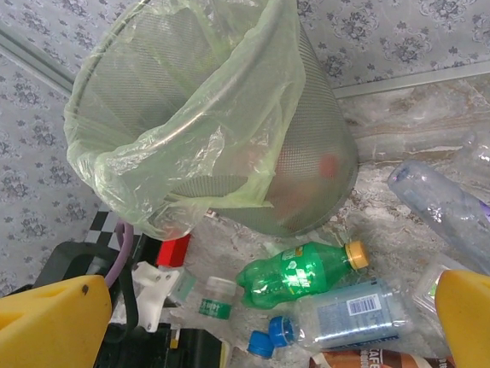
Question: Rotate the picture 90 degrees clockwise. Does the blue cap at pixel [261, 347] end up below or above the white bottle at pixel [367, 312]?
Answer: above

Question: In a mirrored copy of this image, which would be further left, the white bottle at pixel [367, 312] or the blue cap at pixel [261, 347]?
Answer: the white bottle

